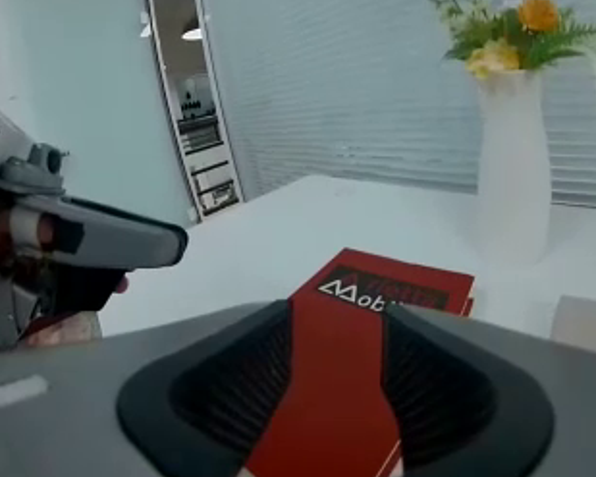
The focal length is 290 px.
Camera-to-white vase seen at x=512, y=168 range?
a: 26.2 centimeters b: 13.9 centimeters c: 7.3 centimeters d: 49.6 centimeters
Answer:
a
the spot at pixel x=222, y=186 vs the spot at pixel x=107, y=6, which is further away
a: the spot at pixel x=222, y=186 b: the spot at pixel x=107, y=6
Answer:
a
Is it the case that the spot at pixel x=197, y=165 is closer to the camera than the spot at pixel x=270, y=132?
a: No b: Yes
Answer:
a
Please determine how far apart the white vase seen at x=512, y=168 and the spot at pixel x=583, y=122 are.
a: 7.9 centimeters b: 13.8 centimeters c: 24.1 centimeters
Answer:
c
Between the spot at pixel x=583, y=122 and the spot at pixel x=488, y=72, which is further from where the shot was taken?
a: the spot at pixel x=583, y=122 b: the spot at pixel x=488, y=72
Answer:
a
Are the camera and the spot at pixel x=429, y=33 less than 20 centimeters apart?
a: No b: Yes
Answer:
a
